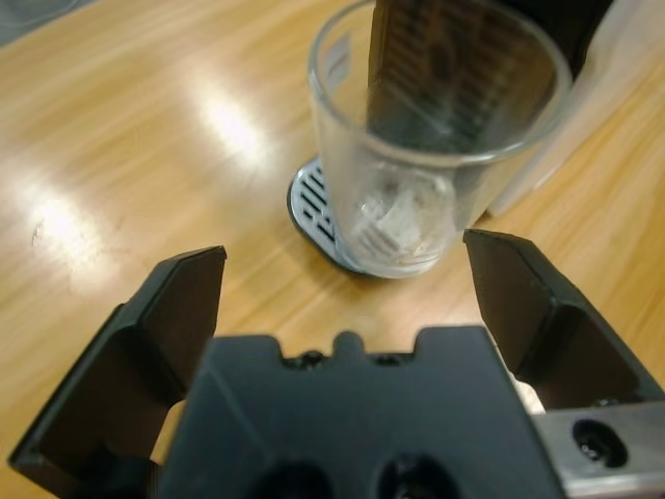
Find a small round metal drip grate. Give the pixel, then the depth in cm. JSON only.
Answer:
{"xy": [313, 203], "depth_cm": 16.7}

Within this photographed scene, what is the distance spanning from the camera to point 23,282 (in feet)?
0.571

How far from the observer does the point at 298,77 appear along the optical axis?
0.810ft

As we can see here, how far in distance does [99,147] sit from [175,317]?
0.207 meters

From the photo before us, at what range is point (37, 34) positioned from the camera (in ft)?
0.893

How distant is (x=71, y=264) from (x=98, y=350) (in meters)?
0.157

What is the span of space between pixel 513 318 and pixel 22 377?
0.739 feet

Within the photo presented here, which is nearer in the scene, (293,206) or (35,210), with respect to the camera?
(293,206)

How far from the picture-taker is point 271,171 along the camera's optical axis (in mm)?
208

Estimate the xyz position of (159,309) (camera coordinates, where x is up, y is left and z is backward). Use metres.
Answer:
(-0.010, 0.045, -0.078)

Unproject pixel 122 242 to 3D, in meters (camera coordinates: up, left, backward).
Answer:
(0.016, 0.131, -0.185)

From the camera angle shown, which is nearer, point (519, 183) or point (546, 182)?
point (519, 183)

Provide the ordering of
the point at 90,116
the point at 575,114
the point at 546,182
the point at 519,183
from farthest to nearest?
1. the point at 90,116
2. the point at 546,182
3. the point at 519,183
4. the point at 575,114

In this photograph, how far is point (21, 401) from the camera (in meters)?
0.148

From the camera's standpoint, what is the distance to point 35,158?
0.211 metres

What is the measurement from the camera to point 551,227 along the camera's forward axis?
19.2 cm

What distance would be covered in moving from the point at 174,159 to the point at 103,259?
8.0 cm

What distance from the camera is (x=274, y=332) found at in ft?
0.539
